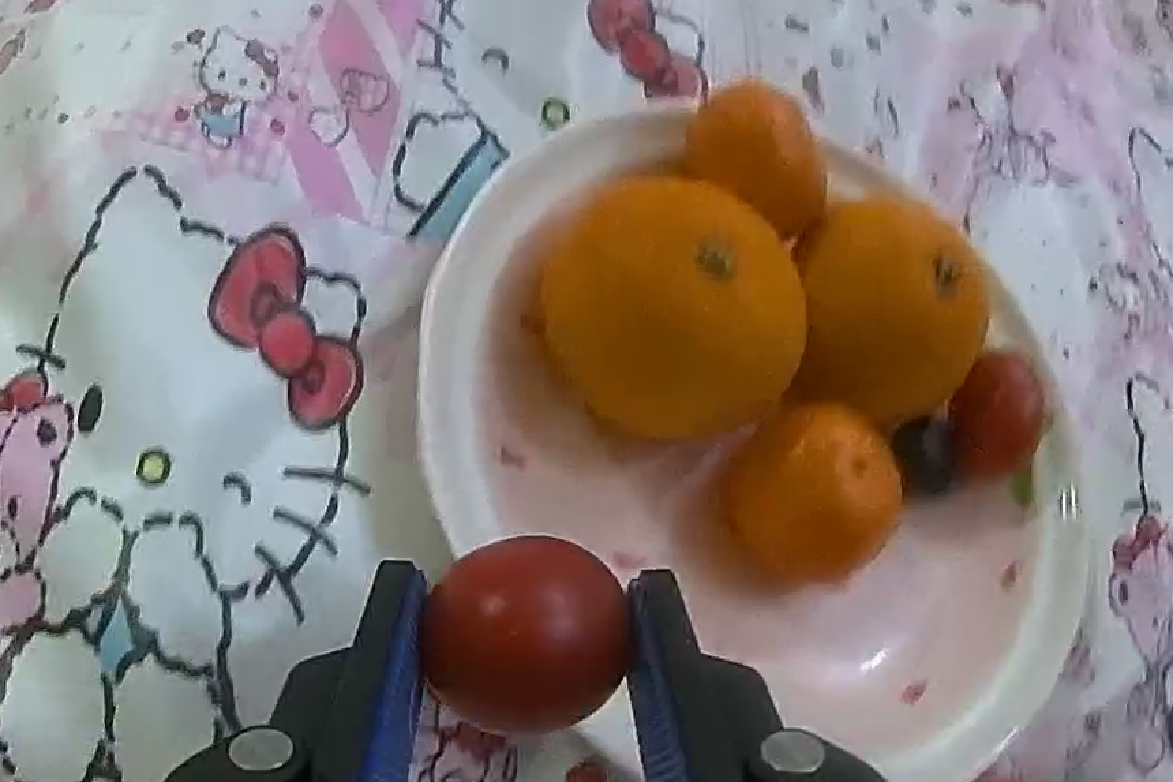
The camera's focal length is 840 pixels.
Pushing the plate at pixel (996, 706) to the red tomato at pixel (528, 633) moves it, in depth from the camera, closer
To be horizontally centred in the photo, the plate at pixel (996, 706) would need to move left.
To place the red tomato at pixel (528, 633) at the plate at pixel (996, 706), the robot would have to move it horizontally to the right in the image.
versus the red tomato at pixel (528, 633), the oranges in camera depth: farther
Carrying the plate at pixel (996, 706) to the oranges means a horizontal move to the left in the frame.
